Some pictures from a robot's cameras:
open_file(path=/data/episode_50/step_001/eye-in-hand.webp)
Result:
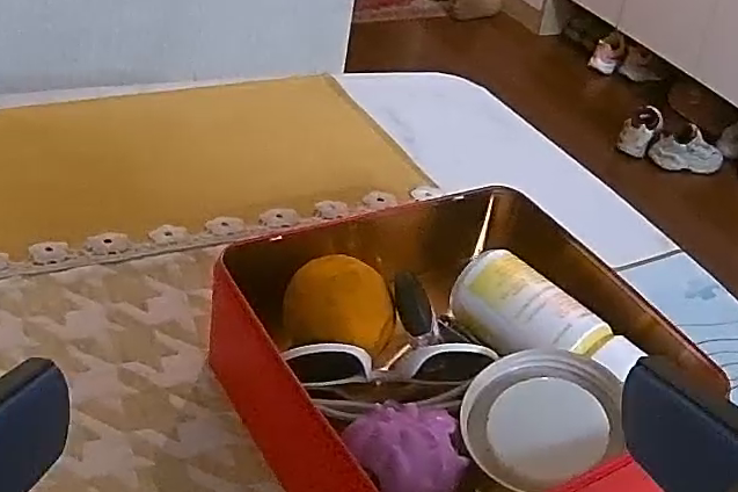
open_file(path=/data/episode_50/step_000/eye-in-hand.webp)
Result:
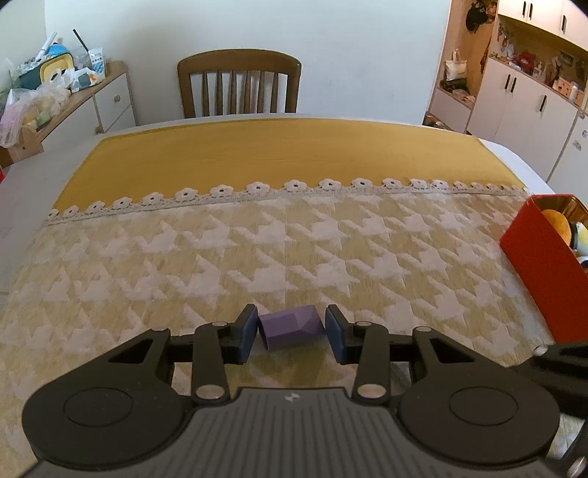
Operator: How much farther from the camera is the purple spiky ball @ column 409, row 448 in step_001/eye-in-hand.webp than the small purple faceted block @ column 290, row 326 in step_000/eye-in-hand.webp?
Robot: 0.182 m
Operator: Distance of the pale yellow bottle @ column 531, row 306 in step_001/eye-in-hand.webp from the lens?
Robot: 0.403 m
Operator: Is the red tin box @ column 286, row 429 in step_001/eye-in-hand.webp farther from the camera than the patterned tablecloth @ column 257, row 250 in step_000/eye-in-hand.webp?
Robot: yes
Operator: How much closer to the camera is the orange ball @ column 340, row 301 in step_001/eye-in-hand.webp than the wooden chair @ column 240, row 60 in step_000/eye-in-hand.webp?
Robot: 0.368 m
